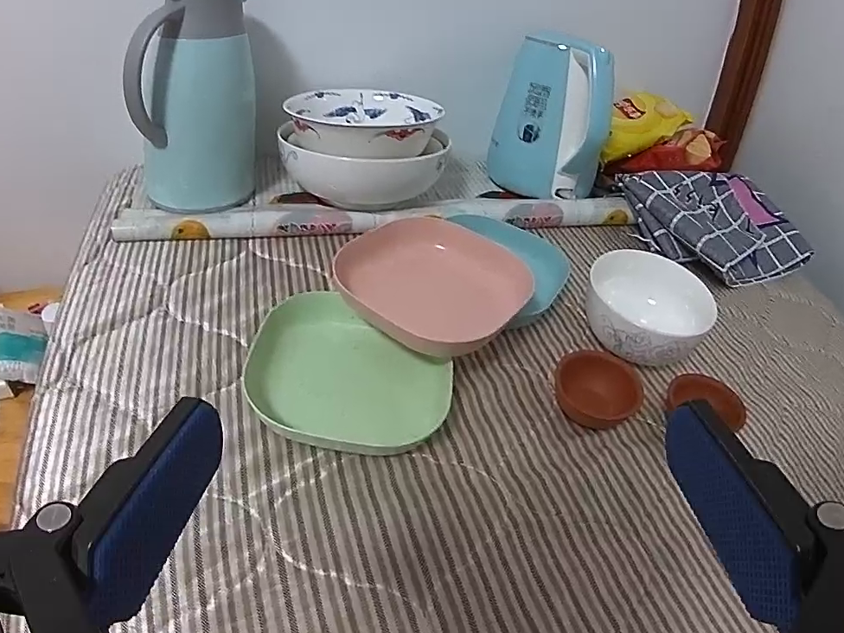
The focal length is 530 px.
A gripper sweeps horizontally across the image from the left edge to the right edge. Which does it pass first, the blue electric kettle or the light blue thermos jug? the light blue thermos jug
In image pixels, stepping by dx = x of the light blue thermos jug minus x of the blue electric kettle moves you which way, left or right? left
